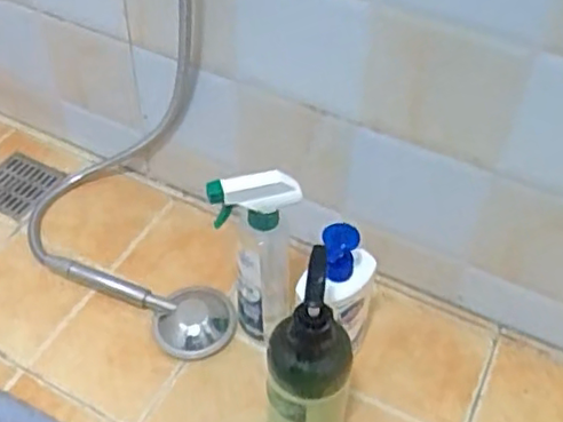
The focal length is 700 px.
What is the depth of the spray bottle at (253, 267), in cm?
73.0
